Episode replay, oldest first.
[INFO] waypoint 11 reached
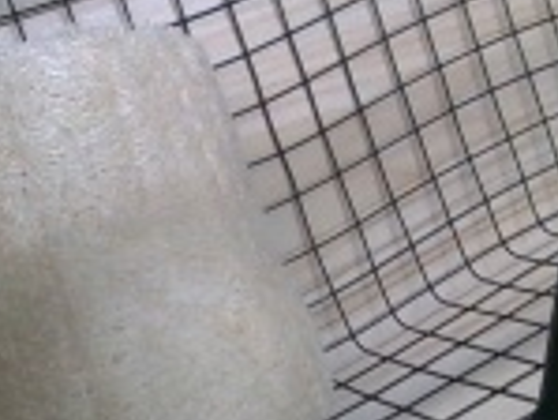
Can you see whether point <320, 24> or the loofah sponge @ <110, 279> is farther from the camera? point <320, 24>
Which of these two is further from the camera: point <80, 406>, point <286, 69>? point <286, 69>
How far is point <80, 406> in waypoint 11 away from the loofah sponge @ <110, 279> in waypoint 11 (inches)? 0.8 inches
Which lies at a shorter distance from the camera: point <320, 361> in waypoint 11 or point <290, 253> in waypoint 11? point <320, 361> in waypoint 11
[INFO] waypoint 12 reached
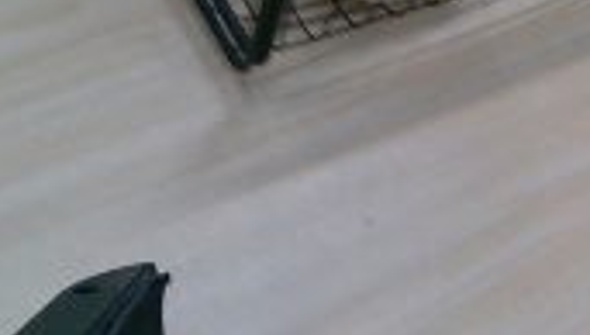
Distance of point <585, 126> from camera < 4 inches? no
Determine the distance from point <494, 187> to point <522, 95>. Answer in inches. 1.3 inches
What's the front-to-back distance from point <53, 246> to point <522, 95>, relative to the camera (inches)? 2.0 inches
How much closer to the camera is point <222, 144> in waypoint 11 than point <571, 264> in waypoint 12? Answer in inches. 1.8 inches
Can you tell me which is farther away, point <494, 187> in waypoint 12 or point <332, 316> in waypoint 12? point <494, 187> in waypoint 12
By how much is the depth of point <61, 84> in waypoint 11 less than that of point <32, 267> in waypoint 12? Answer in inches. 1.3 inches
